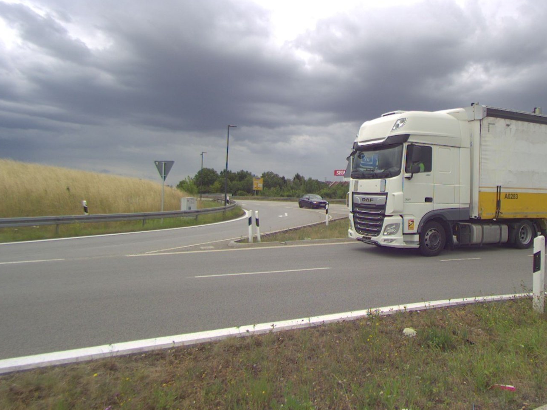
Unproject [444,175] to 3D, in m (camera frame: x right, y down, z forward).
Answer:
(4.68, -0.78, 11.00)

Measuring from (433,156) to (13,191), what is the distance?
20808 millimetres

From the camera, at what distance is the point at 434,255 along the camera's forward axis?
409 inches

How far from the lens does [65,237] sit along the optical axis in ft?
50.2

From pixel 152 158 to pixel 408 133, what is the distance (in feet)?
50.6

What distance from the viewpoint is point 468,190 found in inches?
445

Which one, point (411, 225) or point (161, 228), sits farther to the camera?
point (161, 228)

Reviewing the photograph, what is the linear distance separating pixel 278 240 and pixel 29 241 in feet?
25.9

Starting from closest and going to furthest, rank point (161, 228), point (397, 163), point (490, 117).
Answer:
point (490, 117), point (397, 163), point (161, 228)

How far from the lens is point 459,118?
11167 mm

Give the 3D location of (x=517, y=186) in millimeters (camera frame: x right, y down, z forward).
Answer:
(7474, -541, 12059)

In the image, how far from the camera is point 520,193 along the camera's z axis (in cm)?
1208

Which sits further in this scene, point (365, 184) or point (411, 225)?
point (365, 184)

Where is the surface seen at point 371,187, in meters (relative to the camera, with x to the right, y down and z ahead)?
(2.92, -0.50, 12.13)

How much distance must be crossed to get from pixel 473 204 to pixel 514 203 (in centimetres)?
169

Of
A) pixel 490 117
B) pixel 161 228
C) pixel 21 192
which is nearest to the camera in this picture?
pixel 490 117

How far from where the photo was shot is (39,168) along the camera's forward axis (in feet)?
108

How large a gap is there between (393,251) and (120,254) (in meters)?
7.13

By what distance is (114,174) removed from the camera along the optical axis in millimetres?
38221

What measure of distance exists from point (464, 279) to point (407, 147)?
187 inches

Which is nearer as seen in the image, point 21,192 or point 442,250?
point 442,250

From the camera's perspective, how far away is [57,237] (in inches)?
609

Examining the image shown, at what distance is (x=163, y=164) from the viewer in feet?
74.1
